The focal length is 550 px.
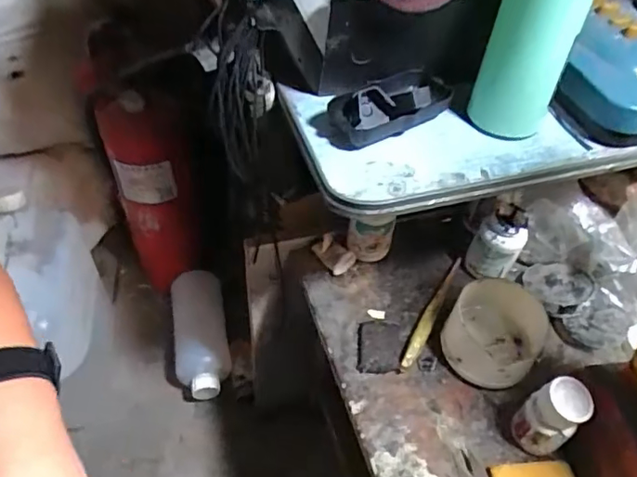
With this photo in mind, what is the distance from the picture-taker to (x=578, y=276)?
1.951 feet

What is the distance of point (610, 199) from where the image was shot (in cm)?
61.1

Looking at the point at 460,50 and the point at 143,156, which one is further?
the point at 143,156

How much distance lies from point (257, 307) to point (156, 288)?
1.337 feet

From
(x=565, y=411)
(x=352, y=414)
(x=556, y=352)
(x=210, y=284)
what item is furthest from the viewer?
(x=210, y=284)

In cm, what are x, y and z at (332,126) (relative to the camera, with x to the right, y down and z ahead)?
(1.2, -9.5, 46.2)

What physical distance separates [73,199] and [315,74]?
2.340ft

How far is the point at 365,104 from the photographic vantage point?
18.32 inches

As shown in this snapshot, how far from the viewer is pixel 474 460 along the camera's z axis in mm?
481

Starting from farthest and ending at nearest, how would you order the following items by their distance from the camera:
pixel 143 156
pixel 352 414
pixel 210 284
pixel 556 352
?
pixel 210 284, pixel 143 156, pixel 556 352, pixel 352 414

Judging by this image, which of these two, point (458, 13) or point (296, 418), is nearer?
point (458, 13)

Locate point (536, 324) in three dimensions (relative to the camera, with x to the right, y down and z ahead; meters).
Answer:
(0.219, 0.086, 0.548)

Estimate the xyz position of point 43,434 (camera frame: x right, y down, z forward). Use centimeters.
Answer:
(-14.5, 10.3, 28.6)

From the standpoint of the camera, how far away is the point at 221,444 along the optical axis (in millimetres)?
889

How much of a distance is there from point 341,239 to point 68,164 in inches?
24.76

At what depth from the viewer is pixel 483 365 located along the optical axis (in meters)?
0.504

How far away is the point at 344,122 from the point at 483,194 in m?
0.128

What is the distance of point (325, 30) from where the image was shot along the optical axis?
443 mm

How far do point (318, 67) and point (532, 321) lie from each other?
1.070ft

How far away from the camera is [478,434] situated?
500 mm

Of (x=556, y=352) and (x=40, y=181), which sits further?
(x=40, y=181)

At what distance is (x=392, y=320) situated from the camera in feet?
1.858

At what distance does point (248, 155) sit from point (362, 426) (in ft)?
0.918
